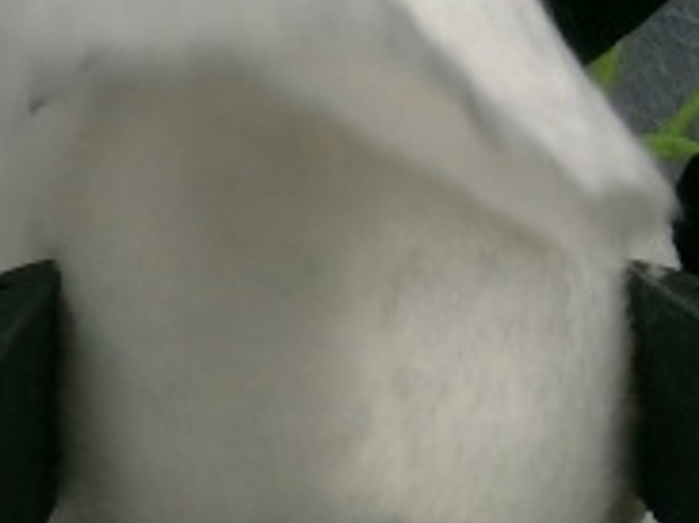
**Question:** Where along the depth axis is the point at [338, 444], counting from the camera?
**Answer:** approx. 82 mm

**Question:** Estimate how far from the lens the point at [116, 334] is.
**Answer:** approx. 86 mm

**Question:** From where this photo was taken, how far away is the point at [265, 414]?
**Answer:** approx. 82 mm

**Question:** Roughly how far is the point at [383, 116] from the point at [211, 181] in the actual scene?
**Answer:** approx. 19 mm

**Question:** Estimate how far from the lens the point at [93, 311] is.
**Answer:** approx. 88 mm

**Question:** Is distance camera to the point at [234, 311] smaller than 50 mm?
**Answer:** no

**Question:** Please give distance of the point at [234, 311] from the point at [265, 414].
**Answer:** approx. 11 mm

